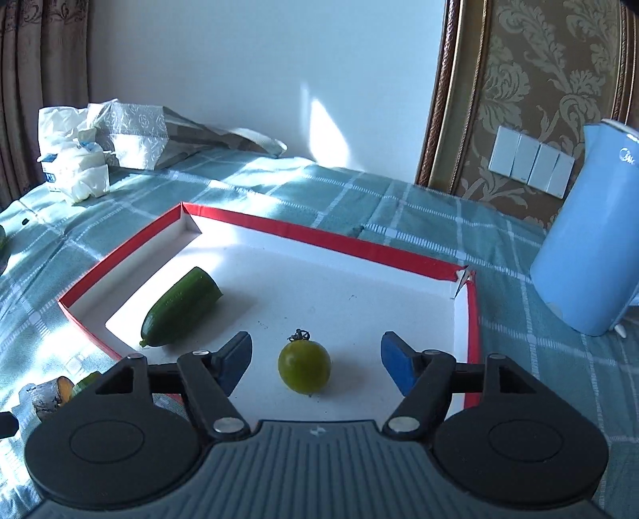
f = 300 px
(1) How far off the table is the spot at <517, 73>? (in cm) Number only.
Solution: 25.4
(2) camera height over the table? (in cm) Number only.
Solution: 18.3
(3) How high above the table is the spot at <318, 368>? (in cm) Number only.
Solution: 2.7
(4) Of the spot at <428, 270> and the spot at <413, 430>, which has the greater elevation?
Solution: spot at <413, 430>
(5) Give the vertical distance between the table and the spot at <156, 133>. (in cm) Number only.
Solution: 6.9
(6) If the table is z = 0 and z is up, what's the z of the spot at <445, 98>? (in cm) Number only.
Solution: 16.2
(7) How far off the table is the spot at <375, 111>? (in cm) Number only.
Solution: 9.6
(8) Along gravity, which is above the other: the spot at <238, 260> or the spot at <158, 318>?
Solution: spot at <158, 318>
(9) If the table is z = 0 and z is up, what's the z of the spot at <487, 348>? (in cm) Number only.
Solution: 0.0
